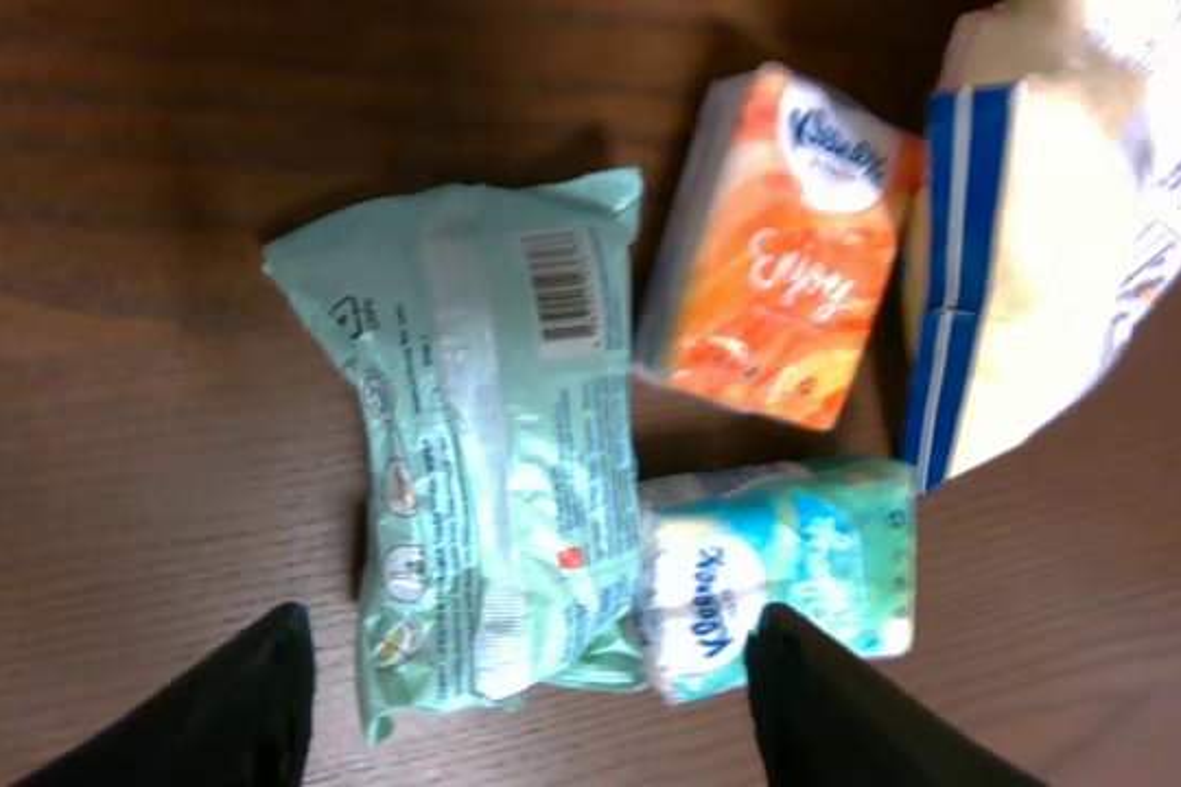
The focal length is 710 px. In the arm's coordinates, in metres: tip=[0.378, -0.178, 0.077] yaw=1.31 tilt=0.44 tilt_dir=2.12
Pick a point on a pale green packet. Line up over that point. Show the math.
Pale green packet: pixel (455, 285)
Spot straight below the gripper: (440, 523)
Error right in the image: about 0.003 m
Error up in the image: about 0.048 m
Image right, in the arm's axes = (cos(yaw), sin(yaw)) = (cos(1.31), sin(1.31)) = (0.258, 0.966)
Image up, in the arm's axes = (-sin(yaw), cos(yaw)) = (-0.966, 0.258)
Move = error right * image right + error up * image up = 0.003 * (0.258, 0.966) + 0.048 * (-0.966, 0.258) = (-0.046, 0.015) m
Target = tip + move = (0.378, -0.178) + (-0.046, 0.015) = (0.332, -0.163) m
Distance to move = sqrt((-0.046)^2 + 0.015^2) = 0.048 m
Already lined up (within 0.02 m)? 0.048 >= 0.02, so no
